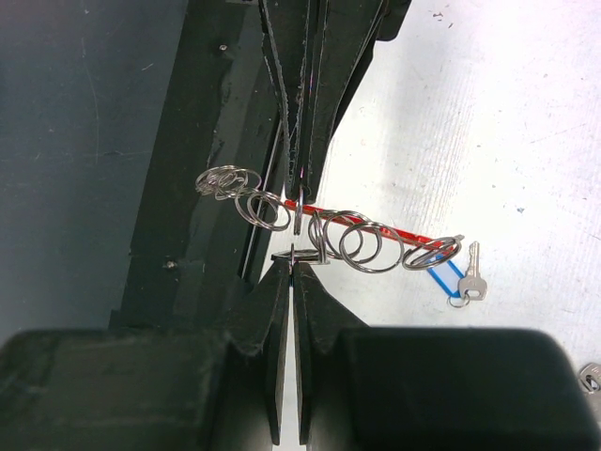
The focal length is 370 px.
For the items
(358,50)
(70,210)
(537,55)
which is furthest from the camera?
(70,210)

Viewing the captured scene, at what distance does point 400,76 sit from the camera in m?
0.36

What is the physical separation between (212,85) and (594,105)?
0.36 metres

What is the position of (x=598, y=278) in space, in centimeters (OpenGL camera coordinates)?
(25.8, -4.7, -31.5)

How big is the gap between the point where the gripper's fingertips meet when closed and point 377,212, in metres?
0.23

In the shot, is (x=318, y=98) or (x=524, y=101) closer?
(x=318, y=98)

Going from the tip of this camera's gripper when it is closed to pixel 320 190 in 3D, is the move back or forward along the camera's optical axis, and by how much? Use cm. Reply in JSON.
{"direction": "forward", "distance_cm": 22.2}

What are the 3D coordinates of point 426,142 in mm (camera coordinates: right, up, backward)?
(122, 78, -350)

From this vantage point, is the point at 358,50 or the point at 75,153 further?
the point at 75,153

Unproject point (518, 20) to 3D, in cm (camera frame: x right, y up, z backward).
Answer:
(20.2, 18.7, -33.5)

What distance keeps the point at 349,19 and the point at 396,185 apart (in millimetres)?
257

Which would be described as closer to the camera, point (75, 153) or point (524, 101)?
point (524, 101)

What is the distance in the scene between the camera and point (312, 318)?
8.7 cm

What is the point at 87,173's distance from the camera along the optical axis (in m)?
0.43

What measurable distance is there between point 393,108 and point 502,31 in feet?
0.39

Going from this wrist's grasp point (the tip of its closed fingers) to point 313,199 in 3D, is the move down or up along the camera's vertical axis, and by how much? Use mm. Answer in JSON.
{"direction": "up", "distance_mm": 28}

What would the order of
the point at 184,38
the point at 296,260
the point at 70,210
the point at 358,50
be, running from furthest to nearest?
the point at 70,210 → the point at 184,38 → the point at 296,260 → the point at 358,50

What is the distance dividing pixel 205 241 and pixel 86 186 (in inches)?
6.51

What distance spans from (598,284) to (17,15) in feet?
2.31

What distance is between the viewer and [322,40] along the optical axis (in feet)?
0.38

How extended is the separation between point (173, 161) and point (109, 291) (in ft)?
0.55

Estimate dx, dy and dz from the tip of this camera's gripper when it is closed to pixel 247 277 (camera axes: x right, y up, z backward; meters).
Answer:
(-0.051, -0.037, -0.239)

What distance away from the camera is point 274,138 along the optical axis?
38.7 cm

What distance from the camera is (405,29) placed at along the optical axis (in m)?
0.36

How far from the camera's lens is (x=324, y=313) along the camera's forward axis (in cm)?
9.0

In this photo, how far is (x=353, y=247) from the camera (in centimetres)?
36.0

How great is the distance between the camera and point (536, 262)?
326 mm
